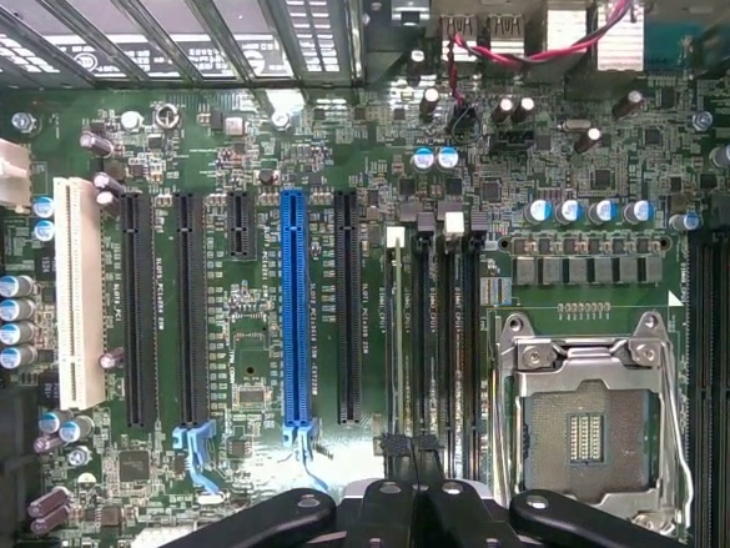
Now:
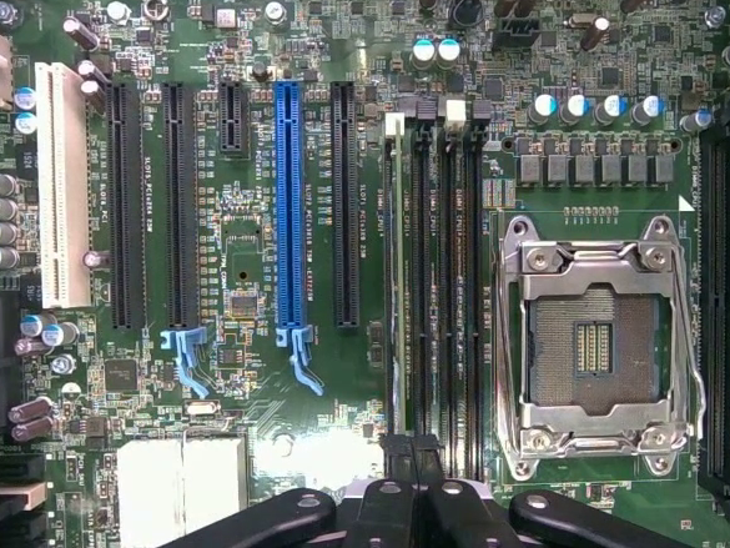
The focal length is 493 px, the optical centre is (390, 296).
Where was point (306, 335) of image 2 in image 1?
[311, 430]
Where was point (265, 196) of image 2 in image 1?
[271, 295]
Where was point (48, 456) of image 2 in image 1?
[64, 543]
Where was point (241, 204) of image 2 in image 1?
[248, 302]
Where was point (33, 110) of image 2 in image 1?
[51, 218]
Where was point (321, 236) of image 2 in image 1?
[325, 333]
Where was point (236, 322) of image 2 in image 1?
[244, 415]
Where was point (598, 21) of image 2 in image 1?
[591, 132]
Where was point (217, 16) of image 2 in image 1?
[226, 124]
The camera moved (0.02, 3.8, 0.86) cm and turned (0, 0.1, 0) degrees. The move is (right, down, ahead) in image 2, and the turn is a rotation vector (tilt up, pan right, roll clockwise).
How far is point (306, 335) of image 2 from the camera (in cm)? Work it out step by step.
Match in image 1: (311, 430)
Lens distortion: small
With the camera's turn undone = (311, 430) rotated by (0, -0.1, 0) degrees = (310, 430)
Parallax in y = 430 - 335 = 95 px
Pixels from centre = 430 - 296 = 134 px
Depth = (focal length × move down - pixels from centre × move ahead) / parallax = (493 × 3.8 - 134 × 0.86) / 95 = (1873.4 - 115.24) / 95 = 1758.16 / 95 = 18.5 cm
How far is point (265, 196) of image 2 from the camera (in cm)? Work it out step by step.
Match in image 1: (271, 295)
Lens distortion: small
With the camera's turn undone = (271, 295) rotated by (0, -0.1, 0) degrees = (270, 295)
Parallax in y = 295 - 196 = 99 px
Pixels from centre = 295 - 296 = -1 px
Depth = (focal length × move down - pixels from centre × move ahead) / parallax = (493 × 3.8 - (-1) × 0.86) / 99 = (1873.4 - (-0.86)) / 99 = 1874.26 / 99 = 18.9 cm
